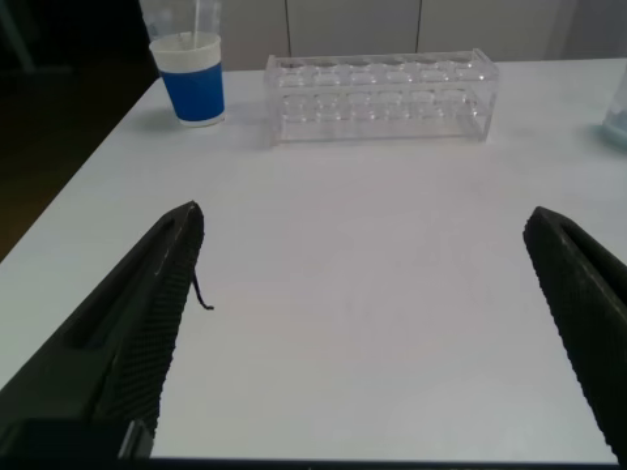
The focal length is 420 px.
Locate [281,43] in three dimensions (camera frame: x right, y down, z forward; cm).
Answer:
(-9.6, -58.2, 128.1)

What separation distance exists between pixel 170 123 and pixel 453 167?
0.339 m

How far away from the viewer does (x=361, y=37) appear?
127.8cm

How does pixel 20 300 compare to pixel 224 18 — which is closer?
pixel 20 300

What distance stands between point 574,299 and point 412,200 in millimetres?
289

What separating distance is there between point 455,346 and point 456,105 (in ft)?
0.932

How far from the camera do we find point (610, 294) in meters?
0.084

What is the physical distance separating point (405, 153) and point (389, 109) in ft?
0.165

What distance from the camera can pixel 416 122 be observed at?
455 mm

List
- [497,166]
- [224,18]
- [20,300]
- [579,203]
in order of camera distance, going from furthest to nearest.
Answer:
1. [224,18]
2. [497,166]
3. [579,203]
4. [20,300]

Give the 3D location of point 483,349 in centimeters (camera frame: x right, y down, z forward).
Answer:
(10.5, 7.1, 25.7)

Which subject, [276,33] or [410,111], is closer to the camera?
[410,111]

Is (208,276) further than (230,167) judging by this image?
No

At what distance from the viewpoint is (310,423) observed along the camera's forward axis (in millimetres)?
229

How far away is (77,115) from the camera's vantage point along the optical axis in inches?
93.64

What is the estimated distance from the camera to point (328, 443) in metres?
0.220

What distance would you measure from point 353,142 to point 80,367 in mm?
419

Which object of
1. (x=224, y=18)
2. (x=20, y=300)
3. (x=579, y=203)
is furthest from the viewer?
(x=224, y=18)

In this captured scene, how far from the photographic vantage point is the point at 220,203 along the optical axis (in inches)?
15.28

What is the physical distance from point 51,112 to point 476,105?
104.33 inches

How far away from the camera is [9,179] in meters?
1.903

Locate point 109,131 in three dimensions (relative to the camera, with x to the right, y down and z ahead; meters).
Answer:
(-1.067, -0.543, 2.224)

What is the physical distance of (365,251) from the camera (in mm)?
330
